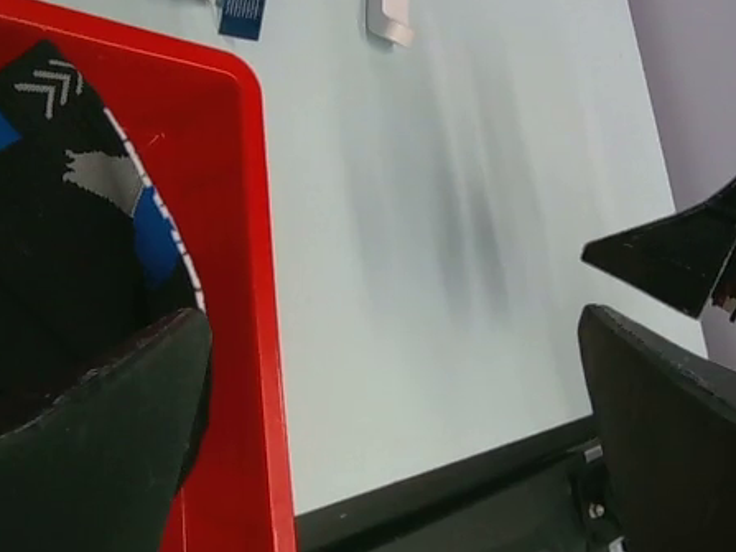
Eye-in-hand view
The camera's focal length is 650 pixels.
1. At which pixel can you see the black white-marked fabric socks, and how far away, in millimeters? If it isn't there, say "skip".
[13, 221], 274mm
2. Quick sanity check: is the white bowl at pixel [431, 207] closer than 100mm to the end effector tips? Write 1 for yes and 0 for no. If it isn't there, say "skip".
skip
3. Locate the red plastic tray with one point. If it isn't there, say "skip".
[249, 205]
